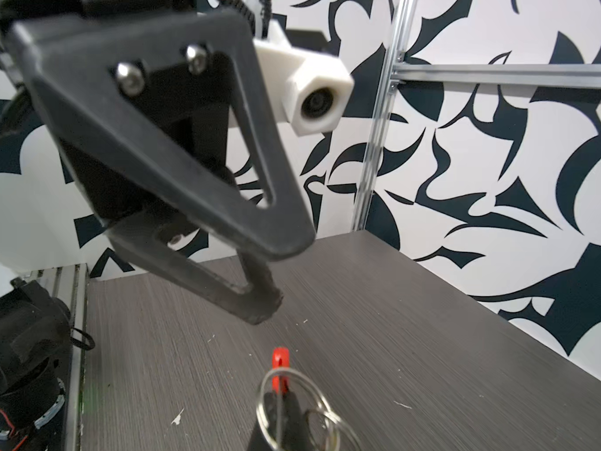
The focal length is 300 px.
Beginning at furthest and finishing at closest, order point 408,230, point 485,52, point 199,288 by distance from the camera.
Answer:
point 408,230 → point 485,52 → point 199,288

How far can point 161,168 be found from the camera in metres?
0.07

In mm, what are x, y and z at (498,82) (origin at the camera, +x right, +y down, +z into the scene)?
(364, -247, 589)

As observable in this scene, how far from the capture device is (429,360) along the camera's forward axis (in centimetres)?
48.3

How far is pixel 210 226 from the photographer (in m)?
0.08

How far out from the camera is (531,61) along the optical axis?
1.865 feet

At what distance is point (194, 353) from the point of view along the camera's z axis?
425 mm

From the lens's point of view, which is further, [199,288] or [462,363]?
[462,363]

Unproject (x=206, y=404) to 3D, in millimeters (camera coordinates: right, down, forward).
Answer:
(-121, 213, 360)

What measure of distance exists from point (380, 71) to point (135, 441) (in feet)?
2.84

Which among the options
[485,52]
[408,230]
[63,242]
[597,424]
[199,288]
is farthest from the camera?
[408,230]

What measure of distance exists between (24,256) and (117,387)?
1.166ft

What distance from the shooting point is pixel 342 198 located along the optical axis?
0.90 metres

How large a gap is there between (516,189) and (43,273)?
92.5 centimetres

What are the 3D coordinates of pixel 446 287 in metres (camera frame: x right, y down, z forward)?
(0.325, 0.132, 0.687)

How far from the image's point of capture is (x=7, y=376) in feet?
0.78

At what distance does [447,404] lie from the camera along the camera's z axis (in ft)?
1.36

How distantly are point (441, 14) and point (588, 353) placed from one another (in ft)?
2.25

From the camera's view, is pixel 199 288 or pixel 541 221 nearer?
pixel 199 288

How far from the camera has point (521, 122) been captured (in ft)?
1.95

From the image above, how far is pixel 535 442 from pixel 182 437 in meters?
0.44

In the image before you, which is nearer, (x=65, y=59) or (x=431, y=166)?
(x=65, y=59)

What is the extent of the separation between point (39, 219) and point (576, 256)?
0.96 metres
